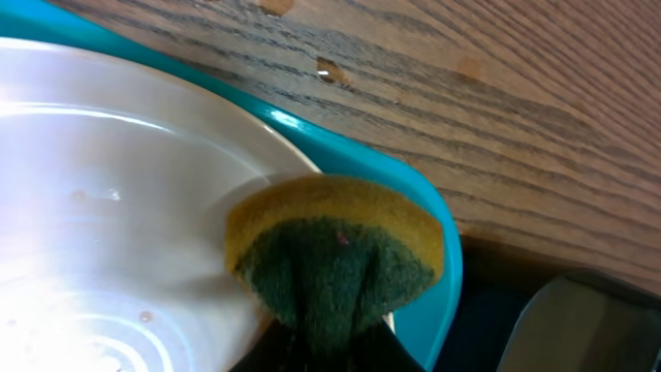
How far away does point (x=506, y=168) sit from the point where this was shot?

14.6 cm

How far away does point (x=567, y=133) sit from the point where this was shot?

15.5 cm

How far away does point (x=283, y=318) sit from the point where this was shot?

7.3 cm

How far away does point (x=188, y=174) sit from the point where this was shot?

9.4 cm

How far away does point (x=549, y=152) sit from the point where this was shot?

15.3 cm

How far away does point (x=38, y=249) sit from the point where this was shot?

8.9 cm

